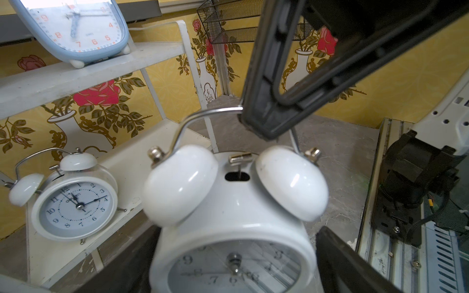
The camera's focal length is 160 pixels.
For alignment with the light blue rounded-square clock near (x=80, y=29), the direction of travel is left.
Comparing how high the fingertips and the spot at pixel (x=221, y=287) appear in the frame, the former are higher.
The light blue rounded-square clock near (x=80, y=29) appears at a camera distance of 190 mm.
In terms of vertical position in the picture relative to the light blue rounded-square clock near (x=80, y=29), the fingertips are further down.
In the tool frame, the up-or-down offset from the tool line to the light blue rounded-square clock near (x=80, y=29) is 111 mm up.
